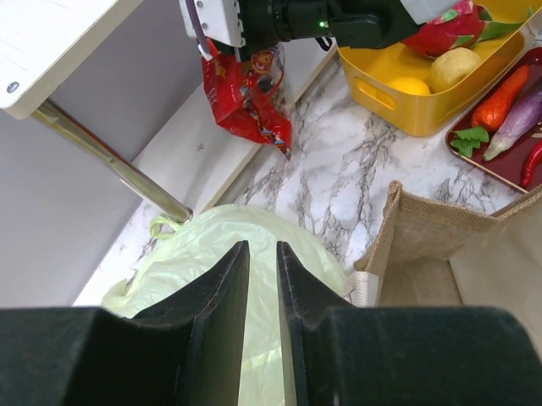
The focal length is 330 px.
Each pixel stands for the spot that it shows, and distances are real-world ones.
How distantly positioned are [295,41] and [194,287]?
631mm

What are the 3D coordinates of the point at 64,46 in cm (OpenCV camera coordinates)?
(-18.3, -14.1, 28.7)

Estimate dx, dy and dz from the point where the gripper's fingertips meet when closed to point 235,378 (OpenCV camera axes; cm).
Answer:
(-0.5, 3.4, -4.8)

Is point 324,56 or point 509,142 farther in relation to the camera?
point 324,56

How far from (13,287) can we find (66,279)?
83 millimetres

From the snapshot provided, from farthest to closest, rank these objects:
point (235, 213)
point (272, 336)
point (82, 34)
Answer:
point (235, 213)
point (272, 336)
point (82, 34)

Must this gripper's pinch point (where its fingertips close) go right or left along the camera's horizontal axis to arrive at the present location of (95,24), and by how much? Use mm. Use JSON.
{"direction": "left", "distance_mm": 152}

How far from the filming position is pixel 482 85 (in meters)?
0.48

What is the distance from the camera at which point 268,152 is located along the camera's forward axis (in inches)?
24.17

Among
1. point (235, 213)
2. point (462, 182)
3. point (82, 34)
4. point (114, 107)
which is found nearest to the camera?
point (82, 34)

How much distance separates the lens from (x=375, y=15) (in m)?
0.31

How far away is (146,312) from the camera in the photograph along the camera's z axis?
0.242ft

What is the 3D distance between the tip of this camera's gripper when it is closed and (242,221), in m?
0.27

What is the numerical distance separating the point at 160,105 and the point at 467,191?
542 millimetres

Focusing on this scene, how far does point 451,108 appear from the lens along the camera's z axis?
1.570ft

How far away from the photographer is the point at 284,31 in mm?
373

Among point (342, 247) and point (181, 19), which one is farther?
point (181, 19)

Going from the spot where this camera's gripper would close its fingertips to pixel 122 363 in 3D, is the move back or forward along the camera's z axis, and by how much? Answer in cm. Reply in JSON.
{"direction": "back", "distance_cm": 11.2}

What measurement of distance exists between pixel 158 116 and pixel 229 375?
61.5 cm

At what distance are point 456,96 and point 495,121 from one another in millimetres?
77

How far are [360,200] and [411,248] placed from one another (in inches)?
8.20

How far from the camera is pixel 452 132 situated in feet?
1.64

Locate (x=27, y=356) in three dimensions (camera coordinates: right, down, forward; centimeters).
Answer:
(-2.3, 1.4, 3.1)

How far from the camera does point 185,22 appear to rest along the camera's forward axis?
34.4 cm

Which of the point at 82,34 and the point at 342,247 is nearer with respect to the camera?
the point at 82,34

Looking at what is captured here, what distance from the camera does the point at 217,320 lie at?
7.3cm

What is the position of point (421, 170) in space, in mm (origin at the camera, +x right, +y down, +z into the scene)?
(229, -57, 512)
